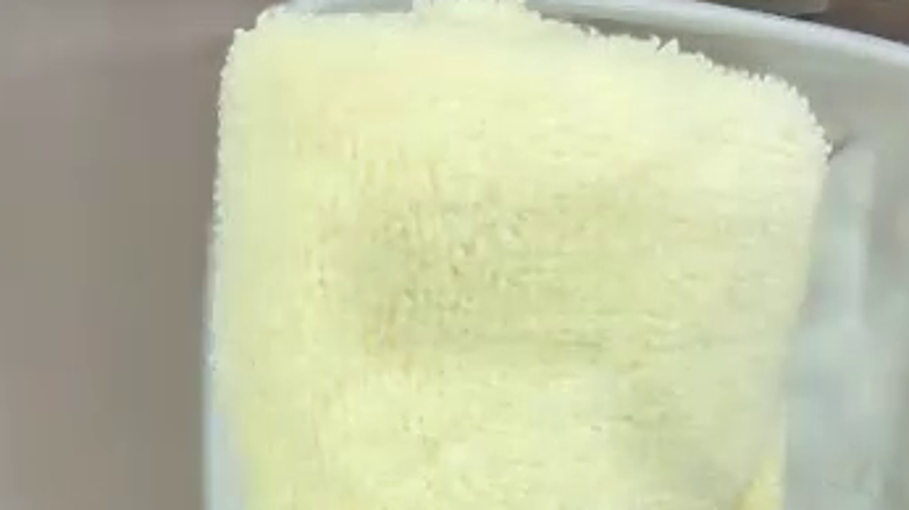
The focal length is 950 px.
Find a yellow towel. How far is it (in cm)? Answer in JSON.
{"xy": [513, 251], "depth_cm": 9.3}
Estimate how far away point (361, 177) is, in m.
0.092
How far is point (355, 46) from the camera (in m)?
0.092
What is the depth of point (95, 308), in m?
0.305
